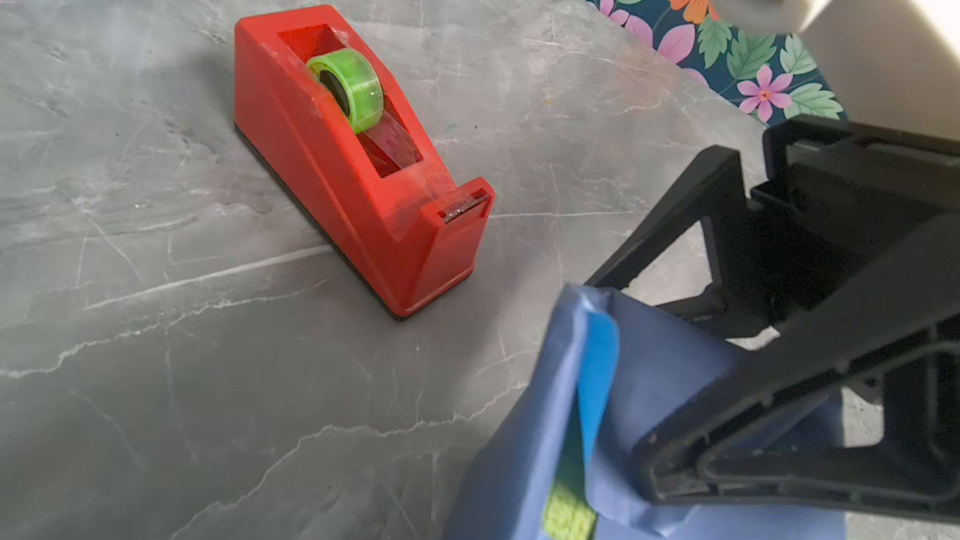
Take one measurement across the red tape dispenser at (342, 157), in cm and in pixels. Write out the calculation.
Actual size ~ 7.7 cm
Endpoints: (296, 197), (408, 102)
Apparent size = sqrt((408 - 296)**2 + (197 - 102)**2) = 147 px
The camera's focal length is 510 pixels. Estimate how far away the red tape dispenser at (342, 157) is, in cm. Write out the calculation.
Depth = focal length * actual size / apparent size = 510 * 7.7 / 147 = 26.7 cm
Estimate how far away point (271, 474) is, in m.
0.214
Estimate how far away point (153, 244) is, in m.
0.248
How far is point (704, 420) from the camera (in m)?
0.116
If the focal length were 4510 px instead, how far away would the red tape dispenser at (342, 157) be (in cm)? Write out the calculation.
Depth = focal length * actual size / apparent size = 4510 * 7.7 / 147 = 236.2 cm
